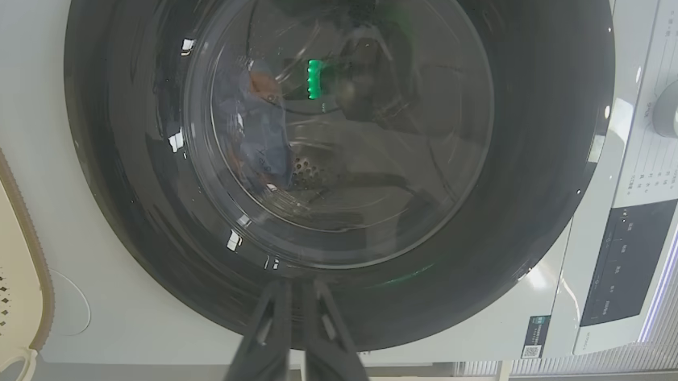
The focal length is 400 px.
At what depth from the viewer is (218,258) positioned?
1.392 feet

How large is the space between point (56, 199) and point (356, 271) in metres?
0.355

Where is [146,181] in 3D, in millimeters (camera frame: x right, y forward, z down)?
(-197, 390, -10)

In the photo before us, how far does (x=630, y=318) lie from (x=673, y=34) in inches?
12.27

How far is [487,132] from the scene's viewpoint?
409 mm

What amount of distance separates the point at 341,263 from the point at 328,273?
0.74 inches

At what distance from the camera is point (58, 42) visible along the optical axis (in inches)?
15.44

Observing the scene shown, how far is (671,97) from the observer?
0.420 metres

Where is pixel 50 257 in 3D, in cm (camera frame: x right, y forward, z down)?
(-34.9, 43.6, 7.8)

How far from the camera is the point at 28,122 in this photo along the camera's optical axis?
0.405 meters

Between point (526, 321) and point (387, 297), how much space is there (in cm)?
17.2

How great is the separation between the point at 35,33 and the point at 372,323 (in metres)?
0.470

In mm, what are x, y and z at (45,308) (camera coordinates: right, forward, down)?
(-318, 382, 125)

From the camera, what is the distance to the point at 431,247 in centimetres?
43.3

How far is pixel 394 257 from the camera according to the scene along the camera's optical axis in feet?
1.457

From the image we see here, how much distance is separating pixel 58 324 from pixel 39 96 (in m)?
0.282

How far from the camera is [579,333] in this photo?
1.548ft

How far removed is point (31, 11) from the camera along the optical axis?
385 mm
